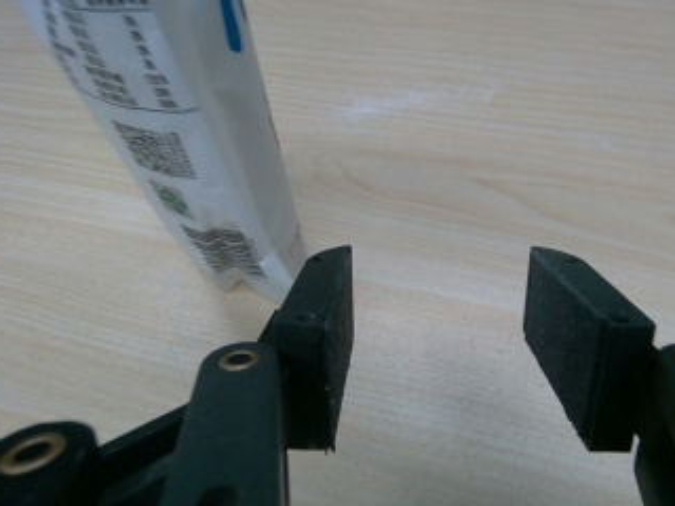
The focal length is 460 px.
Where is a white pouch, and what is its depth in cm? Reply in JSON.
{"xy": [157, 60], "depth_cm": 9.7}
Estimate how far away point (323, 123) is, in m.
0.253
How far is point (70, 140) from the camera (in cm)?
25.2
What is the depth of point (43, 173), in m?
0.234
